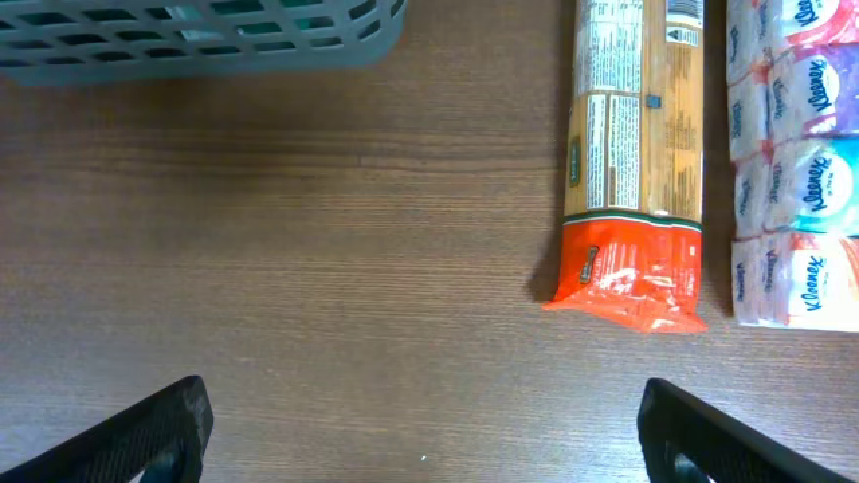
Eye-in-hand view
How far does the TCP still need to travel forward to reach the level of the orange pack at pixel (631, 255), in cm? Around 16.0cm forward.
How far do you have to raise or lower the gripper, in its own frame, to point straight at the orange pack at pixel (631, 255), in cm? It's 4.4cm down.
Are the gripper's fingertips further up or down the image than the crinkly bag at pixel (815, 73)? The gripper's fingertips are further down in the image.
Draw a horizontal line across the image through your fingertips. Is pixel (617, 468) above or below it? Pixel (617, 468) appears below the fingertips in the image.
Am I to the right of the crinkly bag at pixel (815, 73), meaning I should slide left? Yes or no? no
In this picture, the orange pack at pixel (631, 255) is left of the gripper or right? Right for the orange pack at pixel (631, 255).
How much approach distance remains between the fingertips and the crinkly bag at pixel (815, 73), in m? About 0.188m, forward only.
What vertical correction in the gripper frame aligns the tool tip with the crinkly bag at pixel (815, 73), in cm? Go 5.6cm up.
